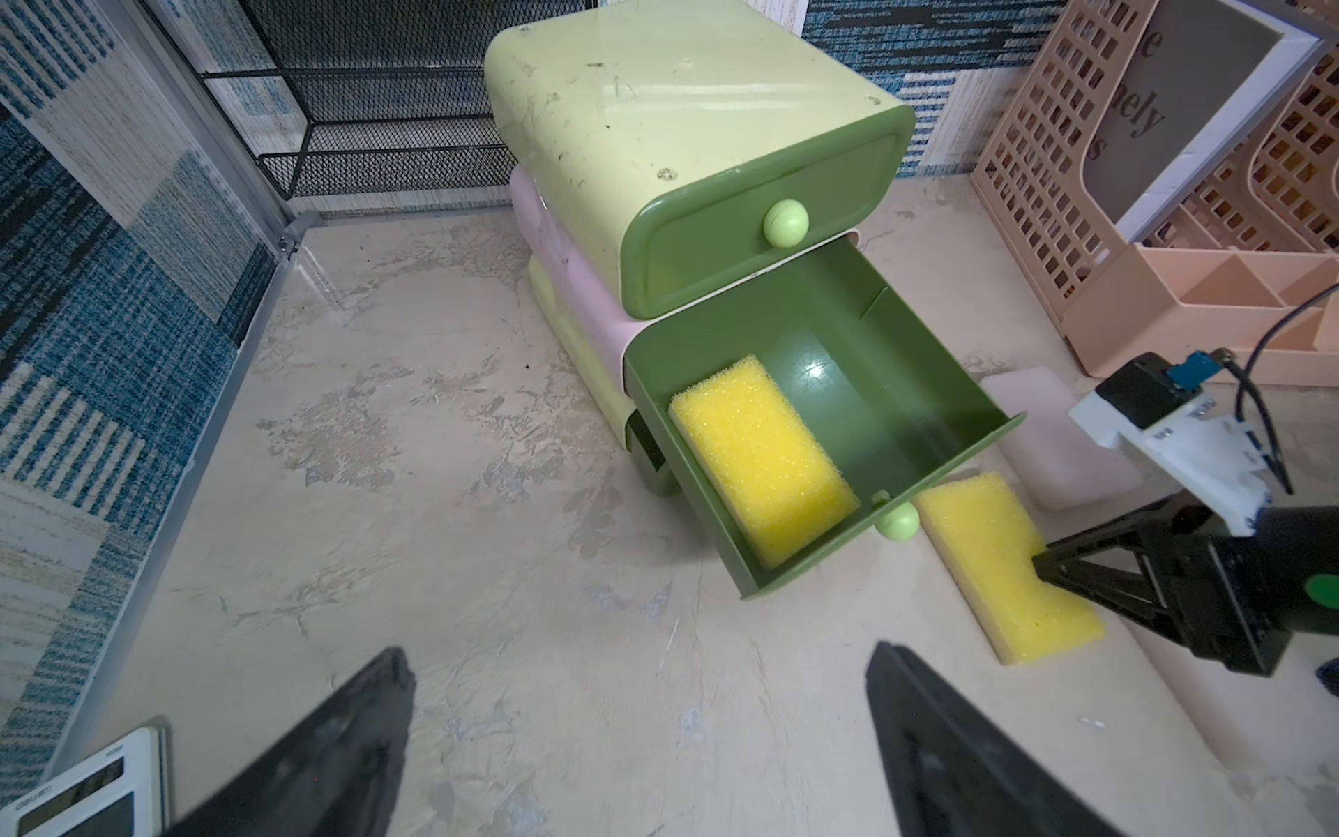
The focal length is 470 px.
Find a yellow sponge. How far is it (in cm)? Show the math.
Pixel: (1034, 617)
Edge pixels: (963, 593), (1044, 546)
Apparent size = √((1044 − 963)² + (593 − 546)²) = 94 px
Actual size ≈ 6.7 cm
Depth = focal length × actual size ÷ apparent size = 470 × 6.7 ÷ 94 = 33.5 cm
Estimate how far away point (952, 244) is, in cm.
54.2
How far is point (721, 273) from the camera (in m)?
0.258
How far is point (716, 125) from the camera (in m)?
0.234
